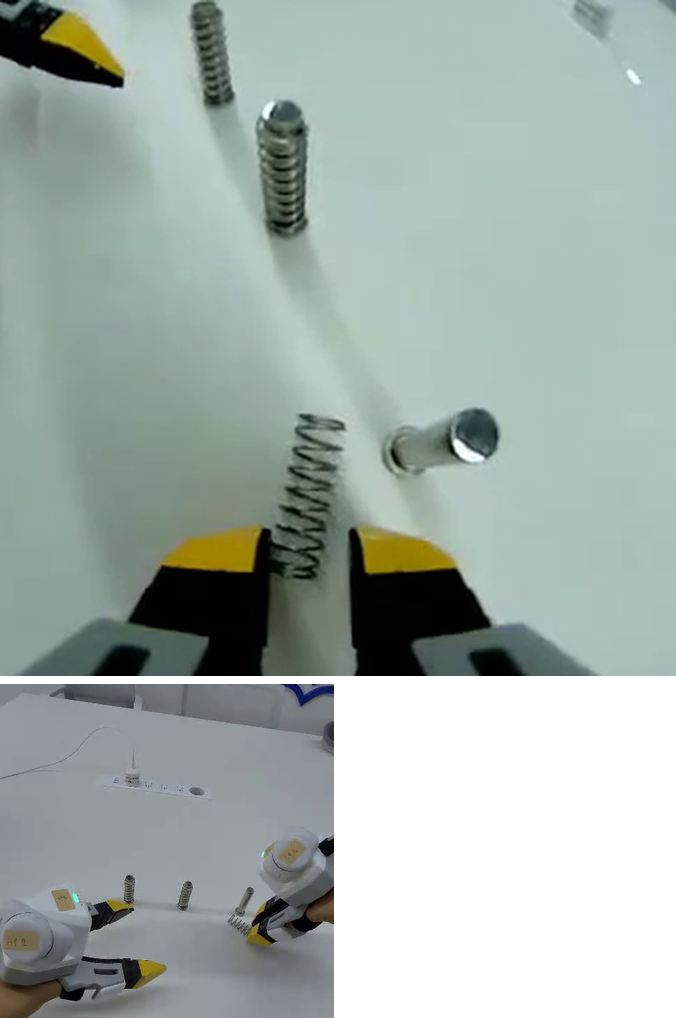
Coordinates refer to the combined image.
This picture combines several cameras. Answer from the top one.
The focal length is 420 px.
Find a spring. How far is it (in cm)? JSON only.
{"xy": [305, 499], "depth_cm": 12.5}
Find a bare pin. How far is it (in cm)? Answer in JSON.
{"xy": [442, 444], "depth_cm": 8.2}
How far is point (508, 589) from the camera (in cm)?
11.5
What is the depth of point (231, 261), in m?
0.154
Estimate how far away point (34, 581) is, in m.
0.108
